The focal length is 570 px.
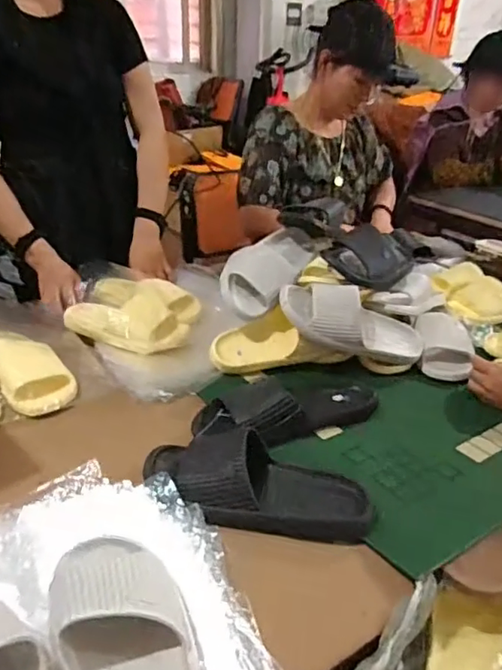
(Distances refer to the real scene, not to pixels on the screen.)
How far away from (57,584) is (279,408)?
1.214 ft

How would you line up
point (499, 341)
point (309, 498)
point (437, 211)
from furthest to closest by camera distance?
point (437, 211), point (499, 341), point (309, 498)

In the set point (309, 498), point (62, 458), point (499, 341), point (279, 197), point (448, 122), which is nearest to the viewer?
point (309, 498)

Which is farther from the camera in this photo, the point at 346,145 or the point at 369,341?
the point at 346,145

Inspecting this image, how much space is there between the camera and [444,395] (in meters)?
0.971

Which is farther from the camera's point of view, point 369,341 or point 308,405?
point 369,341

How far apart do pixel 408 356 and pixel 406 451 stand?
263 mm

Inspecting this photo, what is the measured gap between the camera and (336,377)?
97.5cm

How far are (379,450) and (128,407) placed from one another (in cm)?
38.7

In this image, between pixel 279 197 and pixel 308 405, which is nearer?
pixel 308 405

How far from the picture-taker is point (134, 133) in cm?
133.6

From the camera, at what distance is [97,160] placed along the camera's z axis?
1351 mm

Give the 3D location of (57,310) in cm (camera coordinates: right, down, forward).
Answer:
(-38.5, -4.9, 113.3)

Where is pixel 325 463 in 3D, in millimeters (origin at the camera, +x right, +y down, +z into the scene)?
(101, 174, 760)

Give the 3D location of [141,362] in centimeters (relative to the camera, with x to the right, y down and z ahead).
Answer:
(-18.3, 4.7, 95.0)

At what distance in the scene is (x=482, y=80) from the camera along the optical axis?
2271 millimetres

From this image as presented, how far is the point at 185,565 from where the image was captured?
57.0 centimetres

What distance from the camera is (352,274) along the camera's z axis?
3.449ft

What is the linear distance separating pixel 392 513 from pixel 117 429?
16.29 inches

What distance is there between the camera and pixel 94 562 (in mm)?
549

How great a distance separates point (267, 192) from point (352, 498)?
1124 millimetres

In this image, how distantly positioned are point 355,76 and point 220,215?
699 millimetres

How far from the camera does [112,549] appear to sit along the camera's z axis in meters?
0.570
